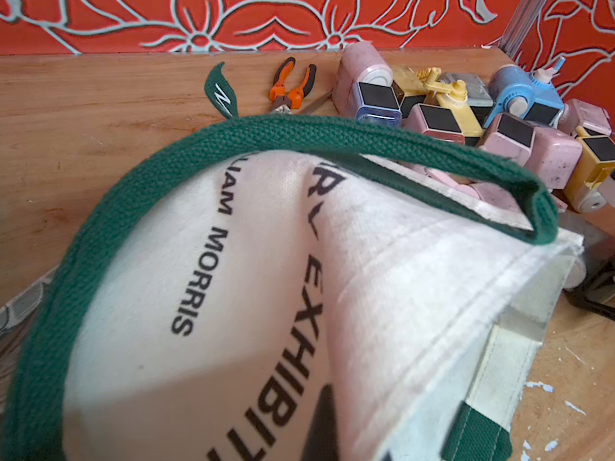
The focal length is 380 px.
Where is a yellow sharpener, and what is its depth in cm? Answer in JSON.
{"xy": [601, 156], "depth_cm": 47.8}
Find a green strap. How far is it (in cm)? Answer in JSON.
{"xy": [34, 393], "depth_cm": 11.4}
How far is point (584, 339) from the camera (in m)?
0.385
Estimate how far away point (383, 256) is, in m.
0.101
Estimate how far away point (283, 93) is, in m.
0.498
